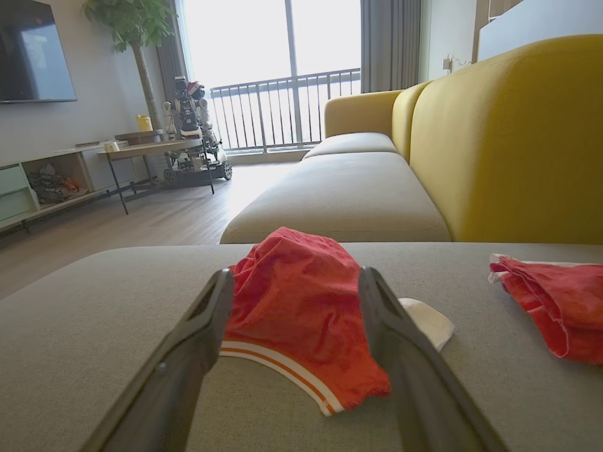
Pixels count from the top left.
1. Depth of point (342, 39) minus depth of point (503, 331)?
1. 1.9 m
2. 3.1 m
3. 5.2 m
2. 3.1 m
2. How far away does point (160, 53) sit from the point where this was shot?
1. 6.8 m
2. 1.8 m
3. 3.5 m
3. 3.5 m
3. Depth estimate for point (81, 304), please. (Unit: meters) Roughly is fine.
0.4 m.
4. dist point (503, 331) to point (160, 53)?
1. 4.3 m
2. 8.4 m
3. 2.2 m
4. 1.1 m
1. 4.3 m
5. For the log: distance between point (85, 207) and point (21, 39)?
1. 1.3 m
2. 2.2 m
1. 1.3 m
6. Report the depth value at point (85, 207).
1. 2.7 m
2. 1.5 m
1. 2.7 m
